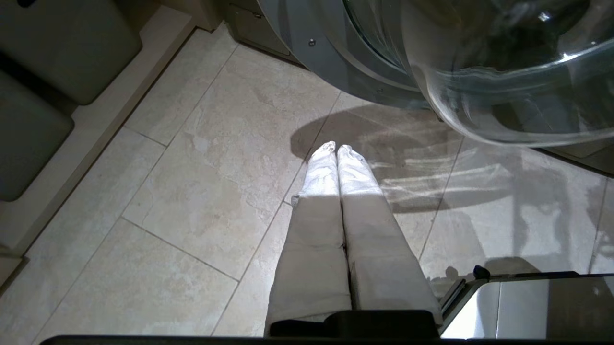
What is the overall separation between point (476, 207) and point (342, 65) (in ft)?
1.895

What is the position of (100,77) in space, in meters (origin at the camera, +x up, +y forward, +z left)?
(0.270, 0.839, 0.564)

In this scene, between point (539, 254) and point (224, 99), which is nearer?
point (539, 254)

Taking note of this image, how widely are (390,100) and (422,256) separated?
1.443 feet

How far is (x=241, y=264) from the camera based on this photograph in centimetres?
75.2

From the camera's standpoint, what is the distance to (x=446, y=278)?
0.702 metres

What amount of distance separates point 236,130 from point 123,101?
327 millimetres

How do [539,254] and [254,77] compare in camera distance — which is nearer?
[539,254]

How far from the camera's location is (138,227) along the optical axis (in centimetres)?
79.8

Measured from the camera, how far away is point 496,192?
0.758 metres

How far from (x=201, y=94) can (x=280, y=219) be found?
1.466ft

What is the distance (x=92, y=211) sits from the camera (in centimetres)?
81.9

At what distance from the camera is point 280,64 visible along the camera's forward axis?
0.934m

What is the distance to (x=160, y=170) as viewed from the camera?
84.4 cm

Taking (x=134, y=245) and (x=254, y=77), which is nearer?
(x=134, y=245)

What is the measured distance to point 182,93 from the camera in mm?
916

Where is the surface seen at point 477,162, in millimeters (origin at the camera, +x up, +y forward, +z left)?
(36, 786, -432)

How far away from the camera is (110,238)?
793 millimetres

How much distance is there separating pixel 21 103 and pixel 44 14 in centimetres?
20.1

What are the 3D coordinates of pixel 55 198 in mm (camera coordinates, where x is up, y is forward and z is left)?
(-57, 797, 654)

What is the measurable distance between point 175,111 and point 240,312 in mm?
581
